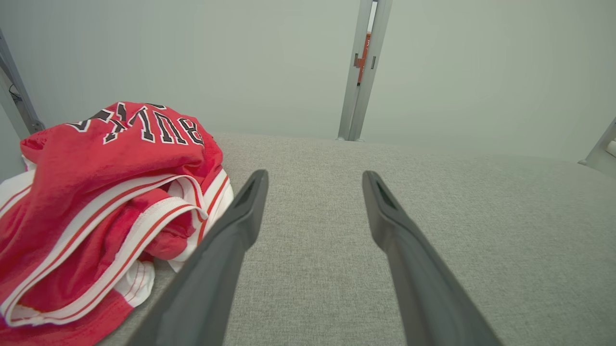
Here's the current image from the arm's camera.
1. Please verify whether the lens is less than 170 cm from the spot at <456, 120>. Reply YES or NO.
YES
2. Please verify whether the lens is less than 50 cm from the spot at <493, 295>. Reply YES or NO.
YES
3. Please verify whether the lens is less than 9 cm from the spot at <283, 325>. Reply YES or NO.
NO
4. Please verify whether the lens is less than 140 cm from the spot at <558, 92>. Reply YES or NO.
YES
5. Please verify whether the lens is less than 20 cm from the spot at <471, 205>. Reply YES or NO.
NO
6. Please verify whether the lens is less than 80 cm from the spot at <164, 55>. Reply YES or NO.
YES
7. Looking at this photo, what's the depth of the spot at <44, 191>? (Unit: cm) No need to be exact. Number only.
15
